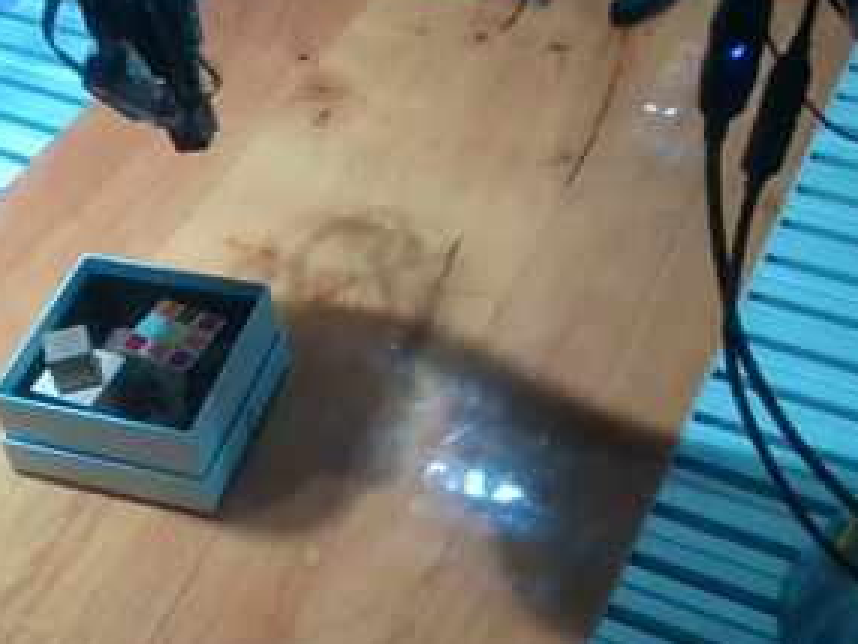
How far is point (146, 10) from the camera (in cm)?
75.0
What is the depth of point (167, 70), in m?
0.78
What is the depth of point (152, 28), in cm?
75.9
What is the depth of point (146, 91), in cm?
75.8
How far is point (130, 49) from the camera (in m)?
0.76
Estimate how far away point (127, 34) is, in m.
0.75
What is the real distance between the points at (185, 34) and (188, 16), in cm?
2.6
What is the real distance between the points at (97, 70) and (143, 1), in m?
0.05
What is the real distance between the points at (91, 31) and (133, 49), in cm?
2.7
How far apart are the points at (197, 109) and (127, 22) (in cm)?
9.4
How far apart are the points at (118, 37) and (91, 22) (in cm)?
1.6
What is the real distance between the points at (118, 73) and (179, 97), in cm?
6.6
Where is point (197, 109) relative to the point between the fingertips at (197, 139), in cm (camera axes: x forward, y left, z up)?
-0.9, -0.1, 1.6
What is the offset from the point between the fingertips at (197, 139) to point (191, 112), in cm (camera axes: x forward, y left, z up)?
-3.0, 0.0, 1.0
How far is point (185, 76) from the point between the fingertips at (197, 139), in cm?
4.1
